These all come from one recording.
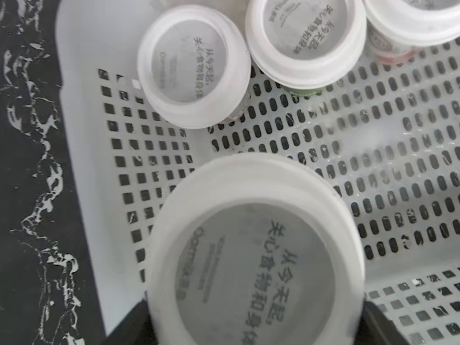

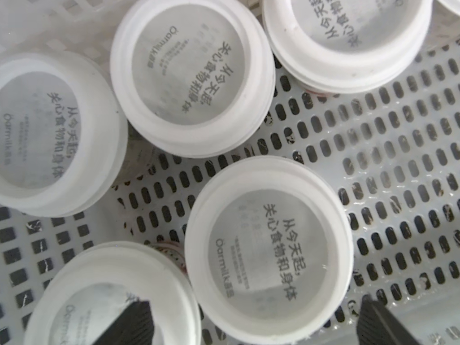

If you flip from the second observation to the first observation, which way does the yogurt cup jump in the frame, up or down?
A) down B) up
B)

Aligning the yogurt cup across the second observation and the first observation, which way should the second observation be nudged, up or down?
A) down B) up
B)

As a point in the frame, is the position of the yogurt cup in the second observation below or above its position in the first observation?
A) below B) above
A)

